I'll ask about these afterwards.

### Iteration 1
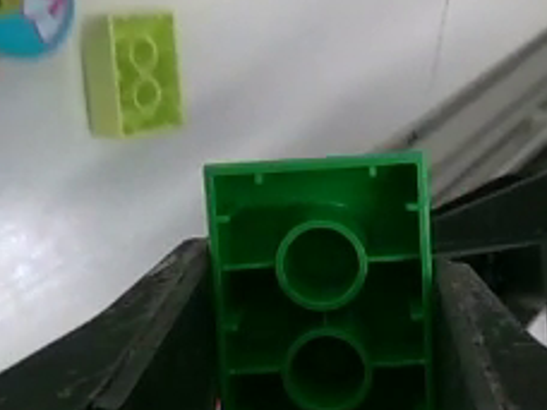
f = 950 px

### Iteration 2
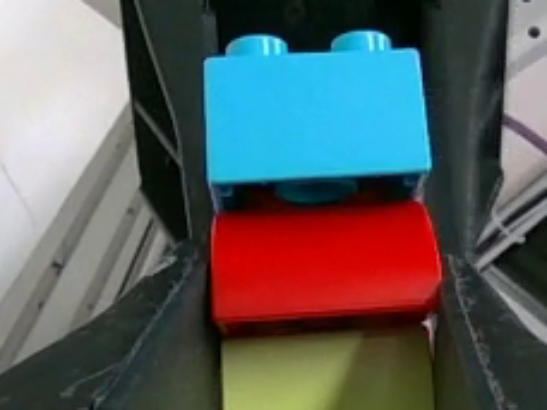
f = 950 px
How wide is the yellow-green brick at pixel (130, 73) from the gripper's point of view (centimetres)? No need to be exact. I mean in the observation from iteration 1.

approx. 4 centimetres

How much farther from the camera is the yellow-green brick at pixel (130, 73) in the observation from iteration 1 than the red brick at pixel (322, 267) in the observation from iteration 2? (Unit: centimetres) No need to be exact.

23 centimetres

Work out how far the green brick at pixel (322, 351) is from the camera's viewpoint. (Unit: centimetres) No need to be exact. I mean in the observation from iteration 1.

approx. 14 centimetres

